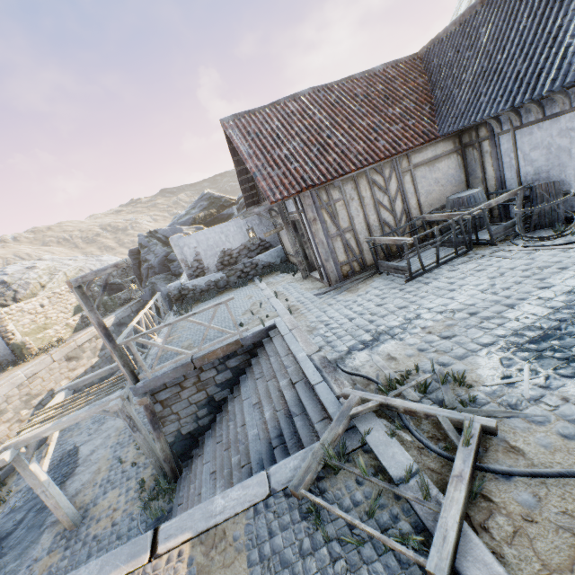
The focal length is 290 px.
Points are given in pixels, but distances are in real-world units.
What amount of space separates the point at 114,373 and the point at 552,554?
20.4 m

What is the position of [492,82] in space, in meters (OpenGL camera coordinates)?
(5.01, 5.01, -7.02)

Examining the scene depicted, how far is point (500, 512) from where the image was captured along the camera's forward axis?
7.66 ft

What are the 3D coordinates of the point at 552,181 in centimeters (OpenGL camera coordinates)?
(605, 243, -655)

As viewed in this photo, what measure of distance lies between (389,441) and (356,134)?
27.6ft

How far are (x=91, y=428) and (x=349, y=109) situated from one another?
16863mm

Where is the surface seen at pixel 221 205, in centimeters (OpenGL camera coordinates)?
(-682, 849, -2970)

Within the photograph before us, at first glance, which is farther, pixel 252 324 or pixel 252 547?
pixel 252 324

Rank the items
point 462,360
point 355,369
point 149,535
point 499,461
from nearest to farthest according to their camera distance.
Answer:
1. point 499,461
2. point 149,535
3. point 462,360
4. point 355,369

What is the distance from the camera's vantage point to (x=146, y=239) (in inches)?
926

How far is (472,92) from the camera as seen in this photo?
755 centimetres

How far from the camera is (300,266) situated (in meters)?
10.5

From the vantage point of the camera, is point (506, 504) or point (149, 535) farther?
point (149, 535)

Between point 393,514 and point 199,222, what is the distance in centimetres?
2808

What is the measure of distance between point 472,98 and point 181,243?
39.7ft

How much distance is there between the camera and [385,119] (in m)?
8.89

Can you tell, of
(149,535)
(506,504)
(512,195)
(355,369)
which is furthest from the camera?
(512,195)

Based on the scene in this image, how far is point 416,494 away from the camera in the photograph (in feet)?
8.61

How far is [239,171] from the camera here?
37.3ft

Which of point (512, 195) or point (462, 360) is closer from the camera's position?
point (462, 360)

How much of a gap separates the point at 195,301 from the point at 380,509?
41.2ft

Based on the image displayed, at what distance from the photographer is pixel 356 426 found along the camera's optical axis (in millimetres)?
3607

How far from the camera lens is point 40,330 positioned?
17.6 m
